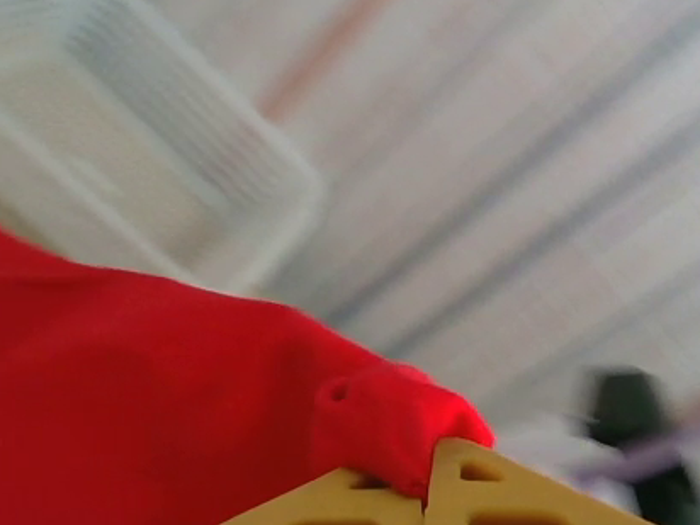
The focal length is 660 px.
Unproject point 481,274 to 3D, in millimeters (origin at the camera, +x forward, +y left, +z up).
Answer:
(688, -139, -12)

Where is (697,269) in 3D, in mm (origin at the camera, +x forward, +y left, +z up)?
(588, -324, -7)

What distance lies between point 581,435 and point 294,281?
1.929ft

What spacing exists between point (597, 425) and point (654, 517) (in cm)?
6.1

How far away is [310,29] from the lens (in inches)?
27.12

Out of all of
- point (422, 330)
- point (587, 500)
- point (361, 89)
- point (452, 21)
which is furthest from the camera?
point (422, 330)

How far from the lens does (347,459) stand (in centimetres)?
8.3

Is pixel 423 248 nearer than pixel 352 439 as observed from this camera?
No

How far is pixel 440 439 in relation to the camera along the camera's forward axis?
0.284 ft

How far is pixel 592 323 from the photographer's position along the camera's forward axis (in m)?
0.650

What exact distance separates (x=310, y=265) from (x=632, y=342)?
363 mm

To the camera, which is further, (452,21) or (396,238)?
(396,238)

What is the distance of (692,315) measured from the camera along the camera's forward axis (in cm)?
60.4

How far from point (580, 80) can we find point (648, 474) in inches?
16.80

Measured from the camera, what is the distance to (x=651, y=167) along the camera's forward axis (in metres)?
0.580

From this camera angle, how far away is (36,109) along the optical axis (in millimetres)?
660

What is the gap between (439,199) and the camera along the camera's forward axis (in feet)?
2.241

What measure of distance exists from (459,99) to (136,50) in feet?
1.126

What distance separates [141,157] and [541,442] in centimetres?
59.2

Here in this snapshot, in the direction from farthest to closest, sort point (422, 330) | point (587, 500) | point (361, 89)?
point (422, 330), point (361, 89), point (587, 500)

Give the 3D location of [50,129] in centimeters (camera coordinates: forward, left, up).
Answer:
(65.6, 28.5, 12.7)

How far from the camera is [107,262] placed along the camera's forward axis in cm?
55.2

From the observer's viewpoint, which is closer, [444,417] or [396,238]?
[444,417]
